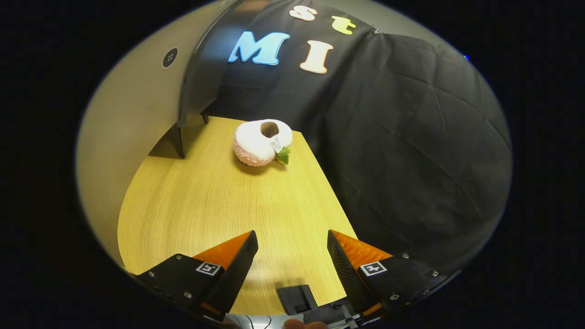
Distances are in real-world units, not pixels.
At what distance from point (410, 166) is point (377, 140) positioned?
0.217 m

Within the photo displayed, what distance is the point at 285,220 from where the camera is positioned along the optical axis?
0.273m

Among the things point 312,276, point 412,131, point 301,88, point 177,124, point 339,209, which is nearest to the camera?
point 312,276

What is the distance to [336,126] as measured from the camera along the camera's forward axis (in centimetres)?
80.7

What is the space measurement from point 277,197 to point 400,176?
1.803ft

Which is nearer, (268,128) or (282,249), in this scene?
(282,249)

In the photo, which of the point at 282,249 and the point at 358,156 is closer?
the point at 282,249

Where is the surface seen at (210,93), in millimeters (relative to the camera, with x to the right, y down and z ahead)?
(-260, -264, 351)

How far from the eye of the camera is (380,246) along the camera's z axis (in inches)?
21.01

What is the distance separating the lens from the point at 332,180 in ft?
2.686

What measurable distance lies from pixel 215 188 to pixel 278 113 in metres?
0.610

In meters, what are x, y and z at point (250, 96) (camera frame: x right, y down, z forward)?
(-0.213, -0.405, 0.633)

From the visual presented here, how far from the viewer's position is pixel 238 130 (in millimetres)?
340

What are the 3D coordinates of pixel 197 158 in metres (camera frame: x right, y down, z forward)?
(-0.240, -0.025, 0.312)

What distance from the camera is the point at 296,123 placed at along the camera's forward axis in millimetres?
808

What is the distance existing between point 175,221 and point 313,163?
42.9 cm

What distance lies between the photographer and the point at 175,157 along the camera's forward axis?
0.924ft

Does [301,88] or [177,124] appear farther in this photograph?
[301,88]

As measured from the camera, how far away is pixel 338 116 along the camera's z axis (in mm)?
796

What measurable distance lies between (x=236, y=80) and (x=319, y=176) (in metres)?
0.635

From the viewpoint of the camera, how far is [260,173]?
35.8 cm

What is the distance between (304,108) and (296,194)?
2.063 ft

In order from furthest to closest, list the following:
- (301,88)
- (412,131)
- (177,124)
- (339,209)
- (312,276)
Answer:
(301,88)
(412,131)
(339,209)
(177,124)
(312,276)
